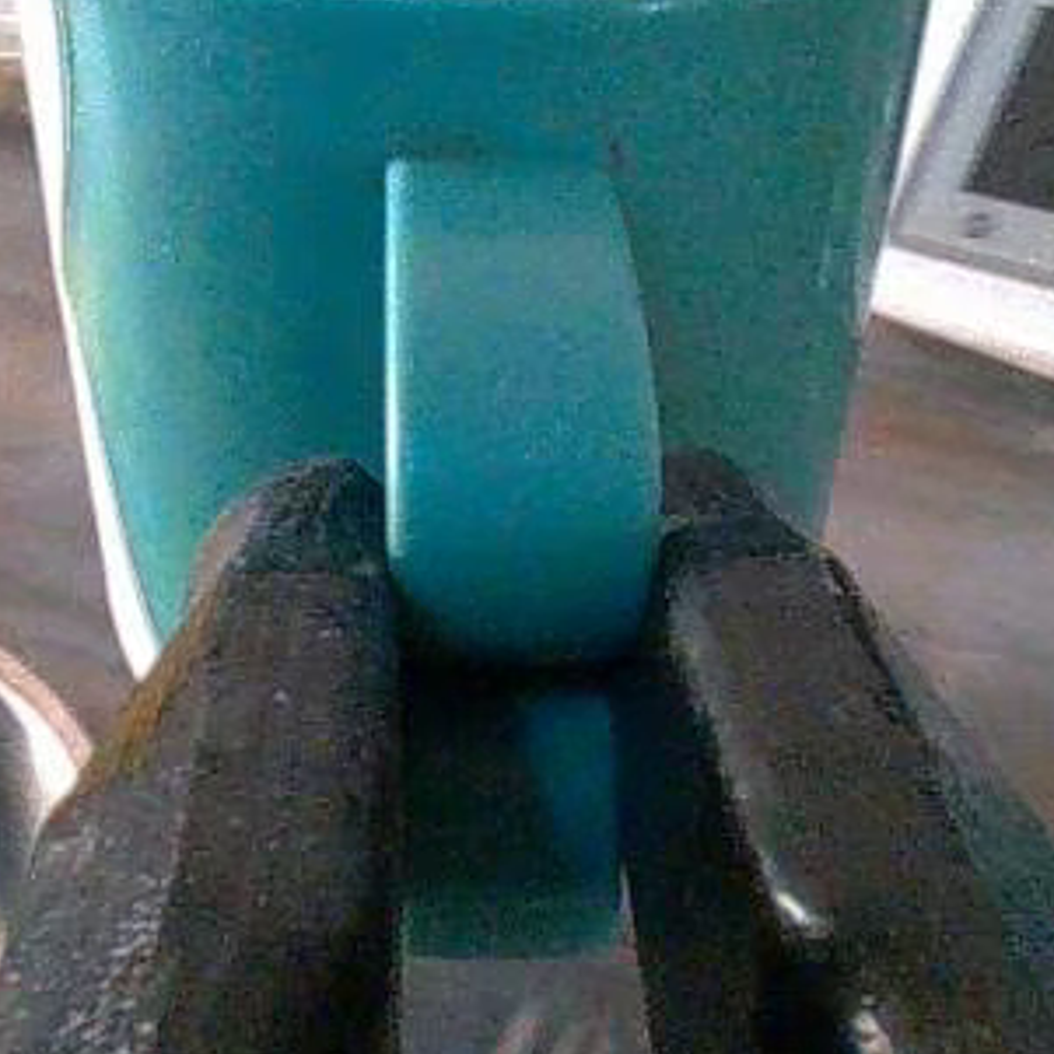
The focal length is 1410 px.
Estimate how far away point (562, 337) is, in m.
0.082
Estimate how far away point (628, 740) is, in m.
0.080
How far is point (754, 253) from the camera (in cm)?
10.8
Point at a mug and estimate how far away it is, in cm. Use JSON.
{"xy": [467, 152], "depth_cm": 9.4}
